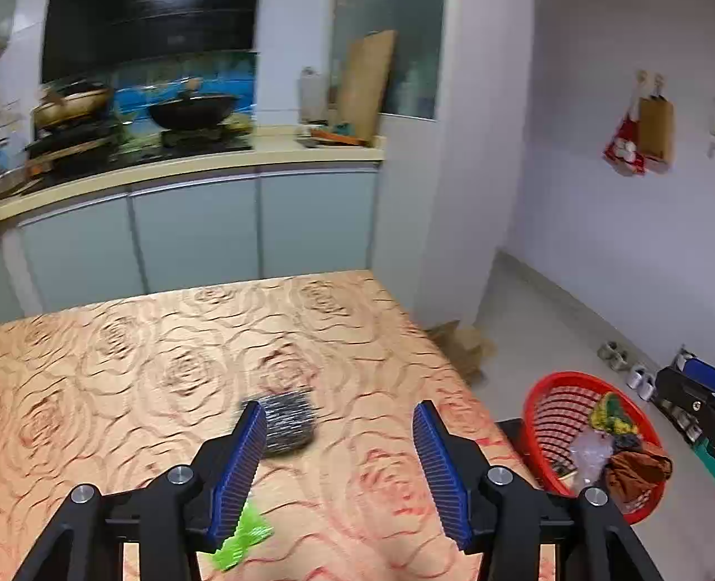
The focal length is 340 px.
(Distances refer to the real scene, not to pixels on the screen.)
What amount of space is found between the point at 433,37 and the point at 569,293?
1755mm

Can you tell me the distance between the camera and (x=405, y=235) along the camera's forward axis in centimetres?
100.6

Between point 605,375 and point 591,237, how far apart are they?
0.803m

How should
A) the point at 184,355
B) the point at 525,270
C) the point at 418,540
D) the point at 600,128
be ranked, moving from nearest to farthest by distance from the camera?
1. the point at 418,540
2. the point at 184,355
3. the point at 600,128
4. the point at 525,270

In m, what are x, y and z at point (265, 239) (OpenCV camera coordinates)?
(-0.270, -0.153, 0.992)

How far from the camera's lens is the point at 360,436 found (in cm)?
25.9

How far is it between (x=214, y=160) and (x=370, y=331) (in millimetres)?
699

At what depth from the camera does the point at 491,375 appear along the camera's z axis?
4.327ft

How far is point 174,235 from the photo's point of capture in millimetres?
851

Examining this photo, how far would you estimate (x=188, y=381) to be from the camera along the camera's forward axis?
0.285 m

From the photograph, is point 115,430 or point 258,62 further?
point 258,62

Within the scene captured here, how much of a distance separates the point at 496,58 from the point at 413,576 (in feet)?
3.417

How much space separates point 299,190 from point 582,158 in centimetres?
169.8

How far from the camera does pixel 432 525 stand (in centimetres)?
19.4

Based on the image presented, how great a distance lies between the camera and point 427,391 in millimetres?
310

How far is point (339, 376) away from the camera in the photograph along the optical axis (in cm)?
31.5

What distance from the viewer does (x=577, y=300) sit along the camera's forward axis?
5.997ft

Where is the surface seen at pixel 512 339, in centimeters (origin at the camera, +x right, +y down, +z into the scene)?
(75.7, 22.5, 154.9)

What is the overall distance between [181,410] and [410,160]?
0.861m

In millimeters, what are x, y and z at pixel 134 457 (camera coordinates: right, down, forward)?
(-175, 128, 206)

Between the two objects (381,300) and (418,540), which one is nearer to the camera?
(418,540)

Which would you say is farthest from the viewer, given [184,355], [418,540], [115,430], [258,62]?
[258,62]
